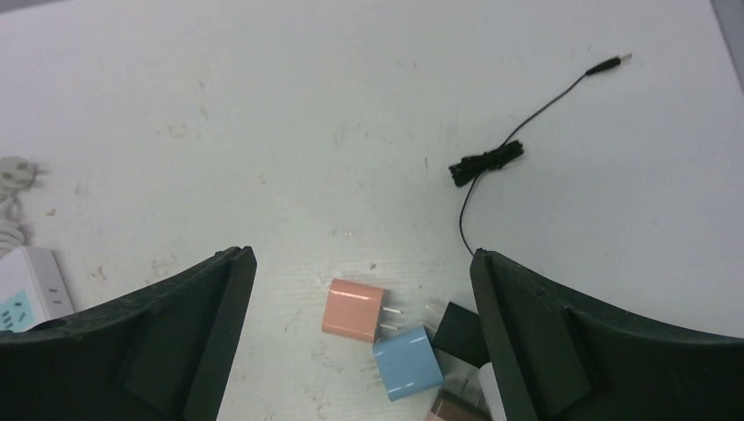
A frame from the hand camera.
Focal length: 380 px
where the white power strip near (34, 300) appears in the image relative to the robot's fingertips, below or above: Below.
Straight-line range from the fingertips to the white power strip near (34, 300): 36 centimetres.
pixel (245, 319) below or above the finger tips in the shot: Below.
